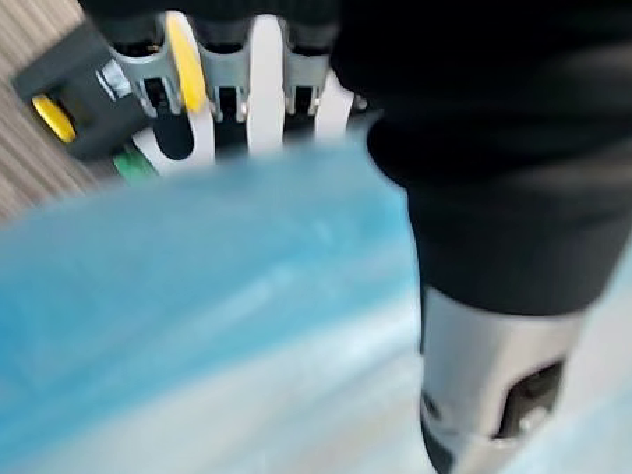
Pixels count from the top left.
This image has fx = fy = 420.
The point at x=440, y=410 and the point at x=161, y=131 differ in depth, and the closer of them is the point at x=440, y=410.
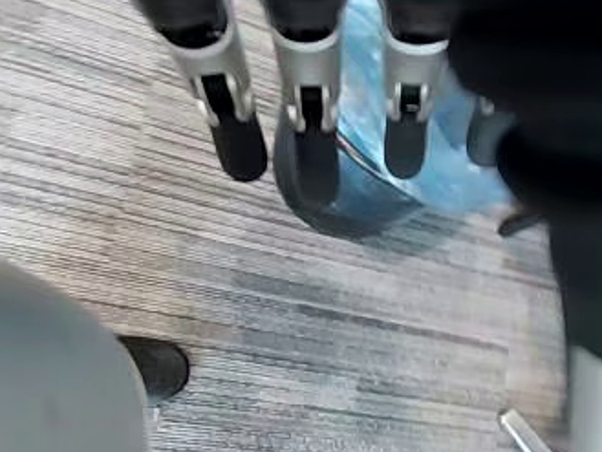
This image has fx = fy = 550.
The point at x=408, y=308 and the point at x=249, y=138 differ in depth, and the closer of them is the point at x=249, y=138.
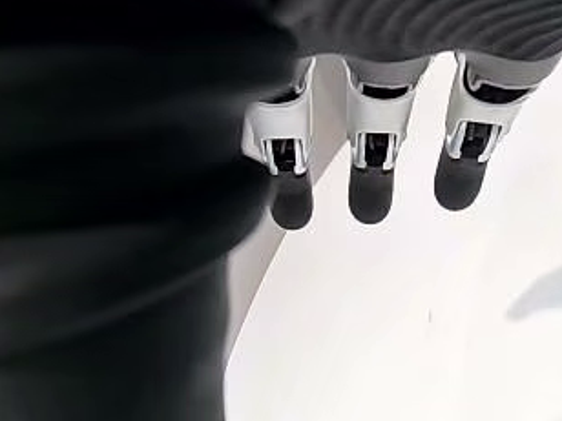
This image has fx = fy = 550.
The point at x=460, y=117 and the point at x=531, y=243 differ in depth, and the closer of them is the point at x=460, y=117.
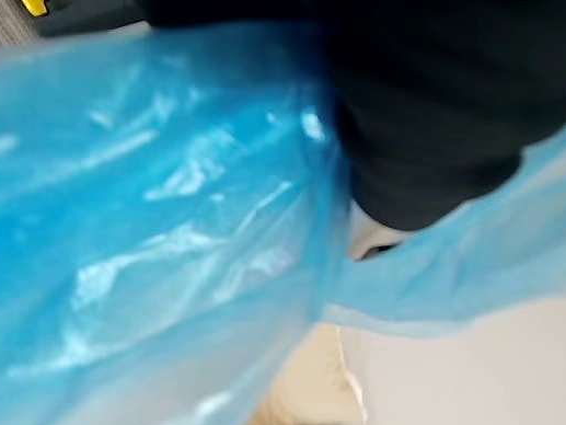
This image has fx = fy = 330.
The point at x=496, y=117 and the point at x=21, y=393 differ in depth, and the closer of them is the point at x=496, y=117.
